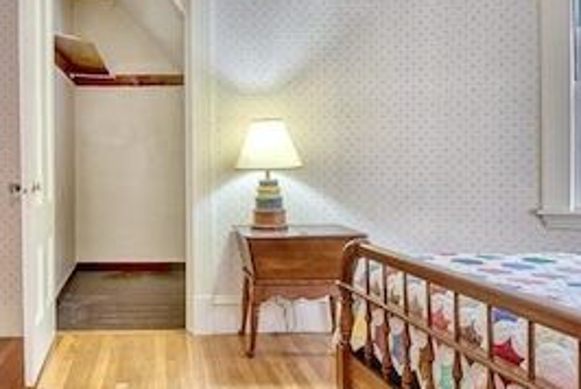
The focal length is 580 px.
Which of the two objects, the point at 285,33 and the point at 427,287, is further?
the point at 285,33

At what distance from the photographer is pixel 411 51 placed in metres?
3.50

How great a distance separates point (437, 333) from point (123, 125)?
13.8 feet

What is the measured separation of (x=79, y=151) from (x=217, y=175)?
2.41 metres

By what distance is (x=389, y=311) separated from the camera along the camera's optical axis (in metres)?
1.90

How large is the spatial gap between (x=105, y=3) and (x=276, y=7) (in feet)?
7.70

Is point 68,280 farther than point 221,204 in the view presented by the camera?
Yes

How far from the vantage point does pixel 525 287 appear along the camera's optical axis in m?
1.73

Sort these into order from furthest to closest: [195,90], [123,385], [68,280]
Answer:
[68,280], [195,90], [123,385]

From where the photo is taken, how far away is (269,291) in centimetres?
302

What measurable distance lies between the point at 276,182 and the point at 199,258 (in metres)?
0.61

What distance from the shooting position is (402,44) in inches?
138

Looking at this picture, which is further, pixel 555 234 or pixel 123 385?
pixel 555 234

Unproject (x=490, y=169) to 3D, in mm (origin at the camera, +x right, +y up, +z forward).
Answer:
(1020, 152, 3576)

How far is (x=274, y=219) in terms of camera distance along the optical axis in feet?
10.4

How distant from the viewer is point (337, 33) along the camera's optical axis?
3438 mm

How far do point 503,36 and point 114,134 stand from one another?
3260 mm

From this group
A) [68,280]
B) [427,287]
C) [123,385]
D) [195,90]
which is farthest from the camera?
[68,280]

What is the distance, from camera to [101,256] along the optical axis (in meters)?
5.31

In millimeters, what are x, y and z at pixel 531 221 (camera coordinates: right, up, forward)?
(1213, -130, 3583)

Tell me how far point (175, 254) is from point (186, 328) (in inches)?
83.2

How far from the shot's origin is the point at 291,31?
339 cm

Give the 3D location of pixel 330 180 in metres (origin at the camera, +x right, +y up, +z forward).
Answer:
(0.19, 0.09, 3.49)
